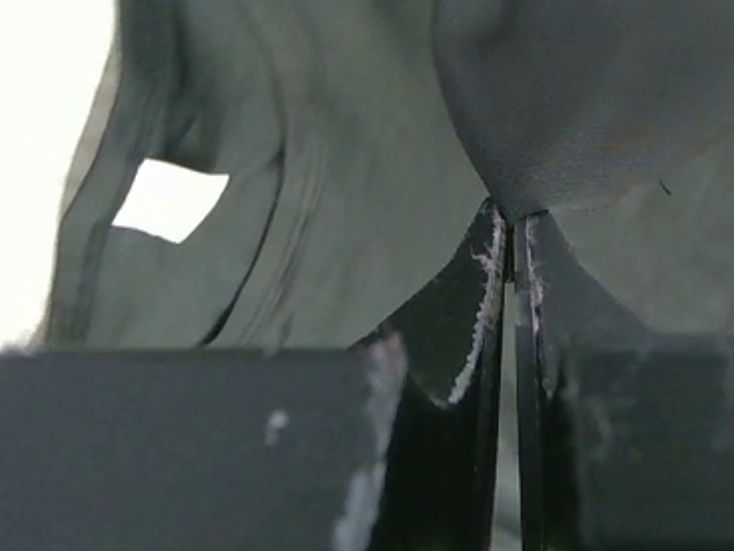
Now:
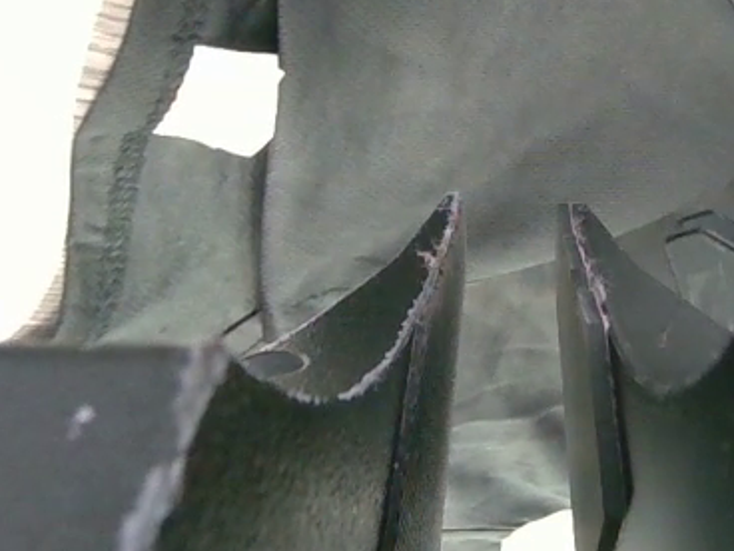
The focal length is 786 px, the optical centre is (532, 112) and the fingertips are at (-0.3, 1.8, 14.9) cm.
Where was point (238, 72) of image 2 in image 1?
[173, 179]
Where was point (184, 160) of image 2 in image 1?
[134, 241]
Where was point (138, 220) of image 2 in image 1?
[101, 285]
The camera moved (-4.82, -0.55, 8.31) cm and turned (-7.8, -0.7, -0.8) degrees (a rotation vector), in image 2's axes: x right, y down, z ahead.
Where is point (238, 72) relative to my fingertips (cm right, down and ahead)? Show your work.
Match in image 1: (173, 179)
Lens distortion: small
Corrected for the turn = (173, 179) rotated by (7.8, 0.7, 0.8) degrees = (185, 67)
Shift in x = 185 − 238 = -53 px
Pixels from centre = 185 − 532 = -347 px
Depth = (focal length × move right − pixels from centre × move ahead) ÷ shift = (786 × (-4.82) − (-347) × 8.31) ÷ (-53) = (-3788.52 − (-2883.57)) ÷ (-53) = -904.95 ÷ (-53) = 17.1 cm
Right of the camera = (x − centre x) × depth ÷ focal length = (238 − 532) × 17.1 ÷ 786 = -6.4 cm
Down from the camera = (y − centre y) × depth ÷ focal length = (72 − 112) × 17.1 ÷ 786 = -0.9 cm
From the fingertips = (right, down, depth) − fingertips = (-6.4, -0.9, 17.1) − (-0.3, 1.8, 14.9) = (-6.1, -2.7, 2.2) cm
If I closed now, would that point be between the fingertips? no
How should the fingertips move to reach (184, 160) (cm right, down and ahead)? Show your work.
Match in image 1: (134, 241)
Lens distortion: small, but the parallax is too slight for a reliable depth
Depth by eye ≈ 17.4 cm
Right of the camera = (x − centre x) × depth ÷ focal length = (184 − 532) × 17.4 ÷ 786 = -7.7 cm
Down from the camera = (y − centre y) × depth ÷ focal length = (160 − 112) × 17.4 ÷ 786 = 1.1 cm
From the fingertips = (right, down, depth) − fingertips = (-7.7, 1.1, 17.4) − (-0.3, 1.8, 14.9) = (-7.4, -0.7, 2.5) cm
If I closed now, would that point be between the fingertips? no
